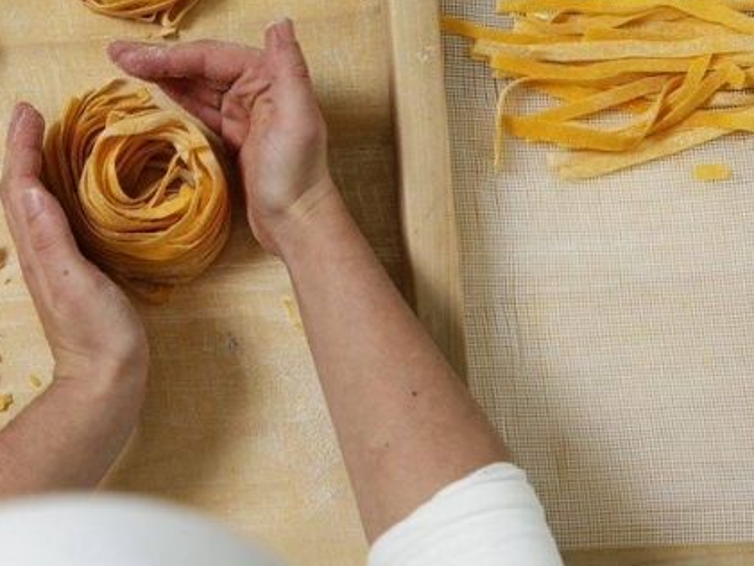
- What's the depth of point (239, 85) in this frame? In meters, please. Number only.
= 0.981
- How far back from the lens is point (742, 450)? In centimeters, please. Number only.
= 93.0
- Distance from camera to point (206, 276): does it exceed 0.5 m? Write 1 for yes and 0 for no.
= 1
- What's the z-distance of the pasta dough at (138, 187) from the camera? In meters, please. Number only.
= 0.997
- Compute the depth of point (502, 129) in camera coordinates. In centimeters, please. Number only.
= 96.7
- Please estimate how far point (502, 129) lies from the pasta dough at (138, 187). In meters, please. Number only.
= 0.187
